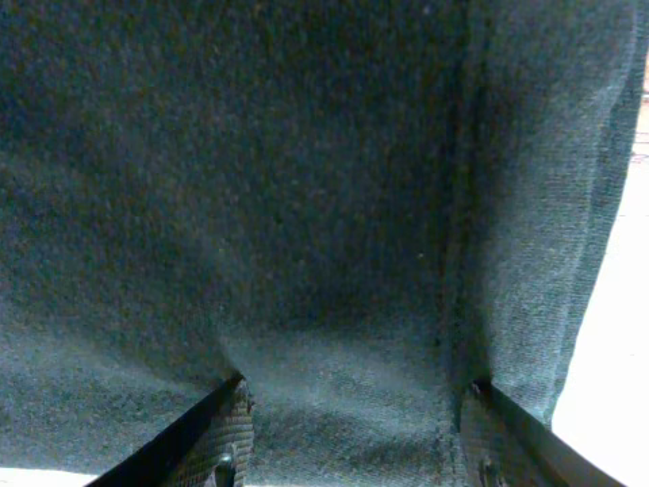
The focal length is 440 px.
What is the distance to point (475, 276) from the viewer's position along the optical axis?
0.253 ft

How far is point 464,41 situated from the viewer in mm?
61

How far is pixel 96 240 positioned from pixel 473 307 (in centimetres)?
7.2

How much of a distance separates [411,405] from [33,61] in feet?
0.30

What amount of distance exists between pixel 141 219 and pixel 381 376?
55mm

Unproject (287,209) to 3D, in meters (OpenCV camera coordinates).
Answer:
(-0.006, -0.006, 0.077)

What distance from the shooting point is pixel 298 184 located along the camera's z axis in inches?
2.95

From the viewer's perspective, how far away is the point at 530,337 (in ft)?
0.27

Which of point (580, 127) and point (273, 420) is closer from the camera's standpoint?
point (580, 127)

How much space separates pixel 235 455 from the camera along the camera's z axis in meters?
0.09

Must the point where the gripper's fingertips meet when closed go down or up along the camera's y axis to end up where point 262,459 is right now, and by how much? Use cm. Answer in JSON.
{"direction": "down", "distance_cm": 1.8}

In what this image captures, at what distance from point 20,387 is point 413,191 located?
0.332ft

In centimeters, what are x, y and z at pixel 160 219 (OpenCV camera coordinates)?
(-3.0, -0.4, 8.2)

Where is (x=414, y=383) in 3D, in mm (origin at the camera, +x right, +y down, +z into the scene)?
(19, 29, 89)

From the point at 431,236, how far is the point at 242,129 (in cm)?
3.7

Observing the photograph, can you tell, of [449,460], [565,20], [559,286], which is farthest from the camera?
[449,460]

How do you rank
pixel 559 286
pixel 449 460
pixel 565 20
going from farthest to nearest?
1. pixel 449 460
2. pixel 559 286
3. pixel 565 20

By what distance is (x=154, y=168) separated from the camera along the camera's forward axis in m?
0.08

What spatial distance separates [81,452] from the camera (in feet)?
0.38

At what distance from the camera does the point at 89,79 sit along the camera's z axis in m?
0.07

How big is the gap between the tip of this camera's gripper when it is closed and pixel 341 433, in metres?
0.01

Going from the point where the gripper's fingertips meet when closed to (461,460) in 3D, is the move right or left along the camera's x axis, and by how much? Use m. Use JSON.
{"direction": "right", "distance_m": 0.025}

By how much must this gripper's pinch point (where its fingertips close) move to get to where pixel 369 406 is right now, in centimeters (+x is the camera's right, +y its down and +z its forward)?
(0.3, 0.1, 0.0)

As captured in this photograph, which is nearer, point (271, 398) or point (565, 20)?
point (565, 20)

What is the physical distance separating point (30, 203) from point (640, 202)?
0.11 meters

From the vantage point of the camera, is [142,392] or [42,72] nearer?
[42,72]

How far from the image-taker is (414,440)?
0.326ft
